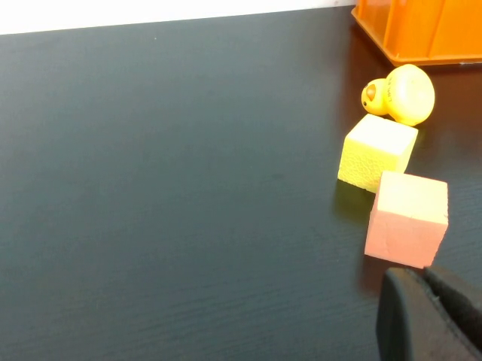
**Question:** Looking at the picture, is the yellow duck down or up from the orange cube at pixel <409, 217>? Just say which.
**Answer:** up

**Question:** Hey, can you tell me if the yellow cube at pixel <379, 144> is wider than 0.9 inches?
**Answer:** Yes.

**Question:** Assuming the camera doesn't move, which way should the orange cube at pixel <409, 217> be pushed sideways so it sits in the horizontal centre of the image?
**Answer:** left

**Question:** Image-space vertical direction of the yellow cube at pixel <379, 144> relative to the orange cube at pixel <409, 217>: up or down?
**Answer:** up

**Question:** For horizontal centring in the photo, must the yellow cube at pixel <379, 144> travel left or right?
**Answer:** left

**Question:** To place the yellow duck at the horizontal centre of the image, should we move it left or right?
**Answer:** left

